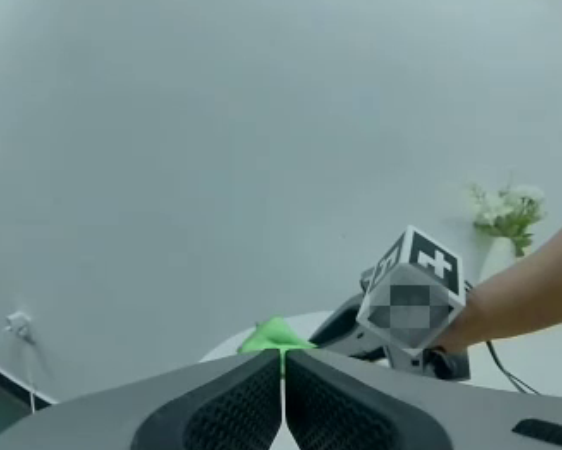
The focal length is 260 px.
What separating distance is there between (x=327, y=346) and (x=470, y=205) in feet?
1.745

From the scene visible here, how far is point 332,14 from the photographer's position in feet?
1.737

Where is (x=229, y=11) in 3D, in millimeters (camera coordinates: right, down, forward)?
(-128, -541, 539)

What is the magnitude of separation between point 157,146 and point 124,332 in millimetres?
509

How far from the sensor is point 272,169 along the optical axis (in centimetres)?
57.4

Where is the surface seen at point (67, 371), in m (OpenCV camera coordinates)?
(-0.705, 0.490, 0.647)

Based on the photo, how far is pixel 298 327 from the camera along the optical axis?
1.390ft

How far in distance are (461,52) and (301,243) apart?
647 millimetres

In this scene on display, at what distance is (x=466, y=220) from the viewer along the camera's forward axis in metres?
0.562

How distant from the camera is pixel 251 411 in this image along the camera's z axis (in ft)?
0.255

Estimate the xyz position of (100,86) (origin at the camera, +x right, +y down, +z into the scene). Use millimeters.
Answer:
(-489, -378, 571)

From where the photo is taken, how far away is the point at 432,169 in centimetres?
55.6

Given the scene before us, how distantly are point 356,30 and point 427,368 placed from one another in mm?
691

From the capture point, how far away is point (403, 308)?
0.622 ft

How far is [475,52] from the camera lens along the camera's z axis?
1.695 ft

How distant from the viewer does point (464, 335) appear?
0.202 metres

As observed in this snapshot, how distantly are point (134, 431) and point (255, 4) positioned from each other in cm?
77.7

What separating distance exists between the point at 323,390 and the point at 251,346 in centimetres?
25.0
